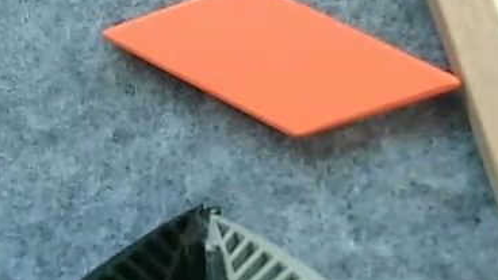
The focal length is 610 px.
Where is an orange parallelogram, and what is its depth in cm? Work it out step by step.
Pixel: (282, 61)
Opposite edges: (254, 116), (306, 6)
Span in pixels = sqrt((306 - 254)^2 + (116 - 6)^2) = 122 px
True span: about 2.5 cm
Distance = focal length * true span / span in pixels = 610 * 2.5 / 122 = 12.5 cm
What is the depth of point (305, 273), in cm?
10.3
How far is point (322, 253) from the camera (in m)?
0.130
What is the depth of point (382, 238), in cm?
12.8
